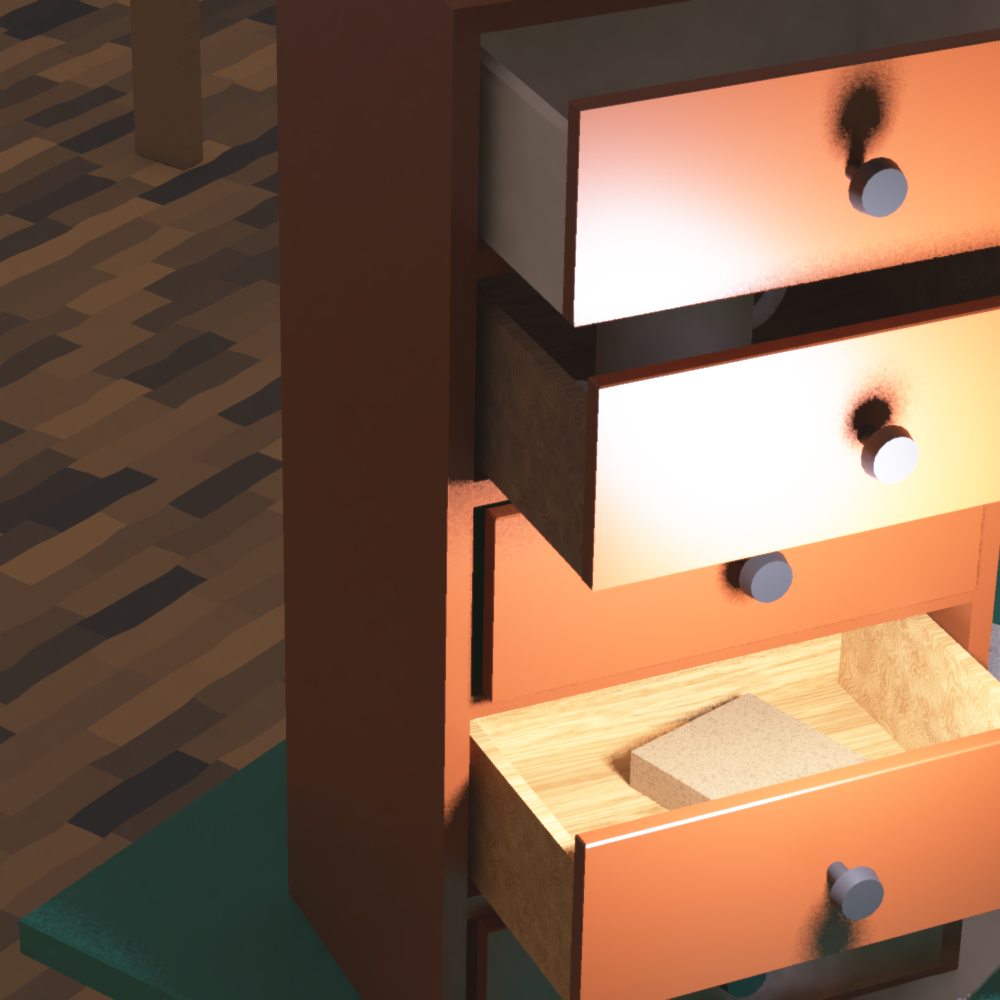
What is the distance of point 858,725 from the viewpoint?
6.643ft

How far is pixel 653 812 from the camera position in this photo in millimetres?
1946

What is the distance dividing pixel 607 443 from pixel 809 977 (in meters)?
0.482

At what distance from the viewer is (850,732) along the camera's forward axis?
2018 millimetres

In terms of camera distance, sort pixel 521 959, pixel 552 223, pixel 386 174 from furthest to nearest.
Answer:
pixel 521 959 → pixel 386 174 → pixel 552 223

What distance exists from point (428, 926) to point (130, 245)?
2.767 meters

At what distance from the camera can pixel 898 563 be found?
188.4 cm

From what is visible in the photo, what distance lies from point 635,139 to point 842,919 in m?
0.455

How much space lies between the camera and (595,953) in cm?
177.0

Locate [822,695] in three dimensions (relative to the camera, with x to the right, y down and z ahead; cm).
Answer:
(18.3, 11.1, 205.1)

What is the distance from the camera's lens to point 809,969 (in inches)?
78.52

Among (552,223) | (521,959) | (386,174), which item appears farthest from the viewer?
(521,959)

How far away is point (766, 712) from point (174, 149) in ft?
9.504

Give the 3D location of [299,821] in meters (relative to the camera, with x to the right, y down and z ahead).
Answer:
(-0.115, 0.184, 2.070)

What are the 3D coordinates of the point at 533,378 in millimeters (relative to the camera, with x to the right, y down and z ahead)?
(16, -57, 1688)

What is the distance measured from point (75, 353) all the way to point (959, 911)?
2591mm

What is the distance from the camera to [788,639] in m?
1.892

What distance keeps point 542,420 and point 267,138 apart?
127.55 inches

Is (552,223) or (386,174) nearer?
(552,223)

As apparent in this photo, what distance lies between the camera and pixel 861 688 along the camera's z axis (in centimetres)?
203.7

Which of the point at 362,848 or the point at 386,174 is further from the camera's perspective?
the point at 362,848

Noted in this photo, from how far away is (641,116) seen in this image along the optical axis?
1591 millimetres

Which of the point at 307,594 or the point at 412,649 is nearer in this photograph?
the point at 412,649
